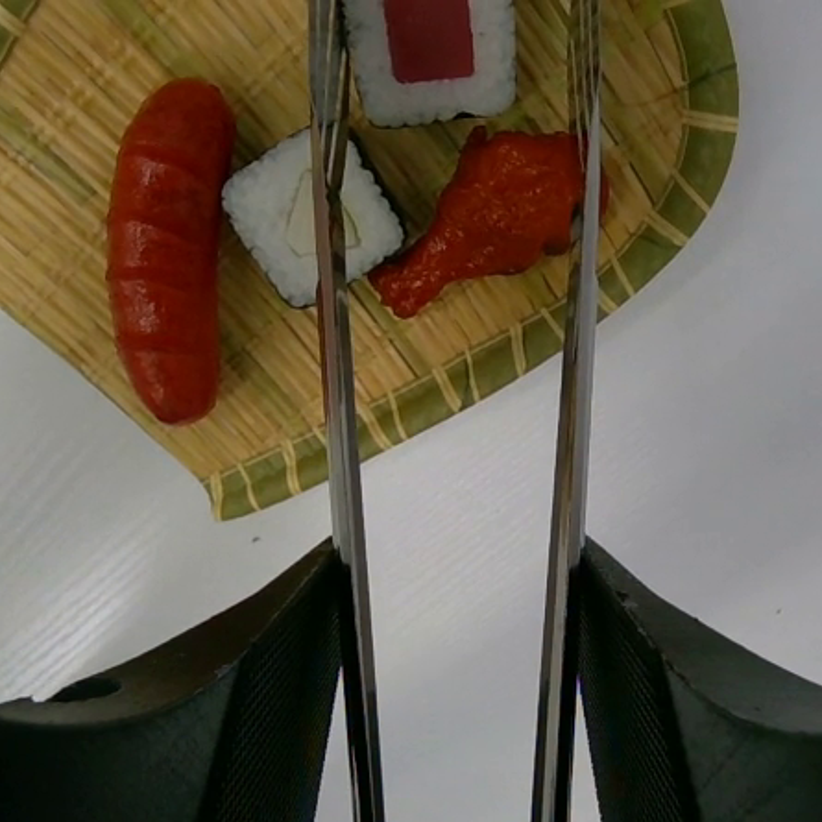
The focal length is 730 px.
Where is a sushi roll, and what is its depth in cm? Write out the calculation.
Pixel: (427, 47)
Endpoints: (353, 63), (514, 63)
Size in the image = 514 − 353 = 161 px
Real size ≈ 4.1 cm
Distance from the camera = focal length × real size / size in the image = 730 × 4.1 / 161 = 18.6 cm
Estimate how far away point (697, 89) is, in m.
0.188
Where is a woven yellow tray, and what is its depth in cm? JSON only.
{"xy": [74, 318], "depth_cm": 21.6}
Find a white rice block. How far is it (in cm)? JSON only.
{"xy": [298, 222], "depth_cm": 19.8}
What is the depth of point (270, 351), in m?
0.229
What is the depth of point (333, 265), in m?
0.203
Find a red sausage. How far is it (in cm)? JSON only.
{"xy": [169, 241], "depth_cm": 18.8}
